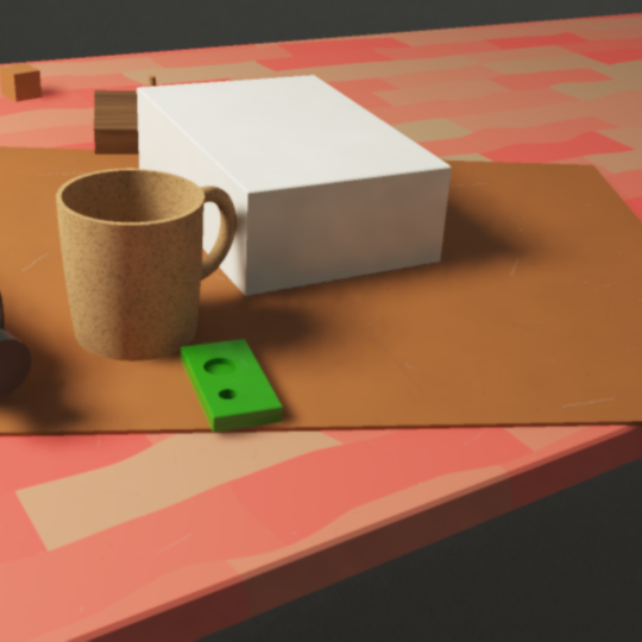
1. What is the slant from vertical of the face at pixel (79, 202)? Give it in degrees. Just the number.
1
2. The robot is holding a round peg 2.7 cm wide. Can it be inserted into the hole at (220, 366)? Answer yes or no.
no
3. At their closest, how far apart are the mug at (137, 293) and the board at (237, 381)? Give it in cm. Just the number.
0.8
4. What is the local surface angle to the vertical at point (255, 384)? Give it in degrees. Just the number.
90
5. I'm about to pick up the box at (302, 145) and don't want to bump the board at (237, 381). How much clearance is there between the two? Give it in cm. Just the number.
6.6
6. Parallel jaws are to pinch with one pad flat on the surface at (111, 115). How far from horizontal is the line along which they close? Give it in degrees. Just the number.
90
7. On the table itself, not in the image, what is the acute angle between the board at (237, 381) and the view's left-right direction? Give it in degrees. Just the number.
71
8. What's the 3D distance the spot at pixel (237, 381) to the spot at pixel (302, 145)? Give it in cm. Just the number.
20.3
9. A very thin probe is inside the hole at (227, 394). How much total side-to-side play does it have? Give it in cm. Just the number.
1.0
